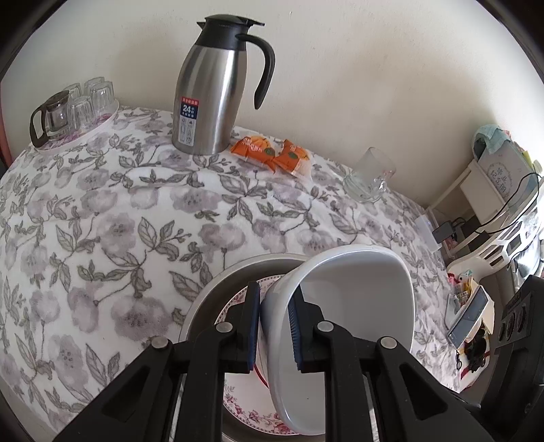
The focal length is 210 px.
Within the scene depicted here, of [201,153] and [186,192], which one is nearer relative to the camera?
[186,192]

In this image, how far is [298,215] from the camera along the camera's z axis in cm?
36.7

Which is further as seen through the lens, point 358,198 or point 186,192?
point 358,198

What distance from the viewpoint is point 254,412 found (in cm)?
14.9

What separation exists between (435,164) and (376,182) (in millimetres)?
364

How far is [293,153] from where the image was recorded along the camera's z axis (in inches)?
15.85

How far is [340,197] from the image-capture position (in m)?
0.442

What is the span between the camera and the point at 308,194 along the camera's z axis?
0.384 metres

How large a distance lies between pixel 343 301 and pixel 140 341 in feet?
0.729

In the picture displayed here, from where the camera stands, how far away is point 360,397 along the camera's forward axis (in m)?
0.041

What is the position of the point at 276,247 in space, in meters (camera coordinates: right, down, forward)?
(0.008, 0.020, 0.317)

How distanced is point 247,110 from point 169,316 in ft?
1.593

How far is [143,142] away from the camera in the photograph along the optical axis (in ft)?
1.137

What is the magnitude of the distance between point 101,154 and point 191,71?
242 millimetres

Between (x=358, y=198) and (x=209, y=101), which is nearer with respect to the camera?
(x=209, y=101)

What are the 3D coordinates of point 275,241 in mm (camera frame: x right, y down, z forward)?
(6, 12, 323)

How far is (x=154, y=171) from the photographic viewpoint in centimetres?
30.9

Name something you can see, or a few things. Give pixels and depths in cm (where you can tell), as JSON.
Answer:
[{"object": "glass mug", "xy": [370, 177]}, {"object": "grey metal pan", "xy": [217, 282], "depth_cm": 20.0}, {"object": "floral plate", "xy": [237, 299]}, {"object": "steel thermos jug", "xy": [211, 91], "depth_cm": 27.5}, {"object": "large white bowl", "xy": [357, 306], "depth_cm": 14.6}]
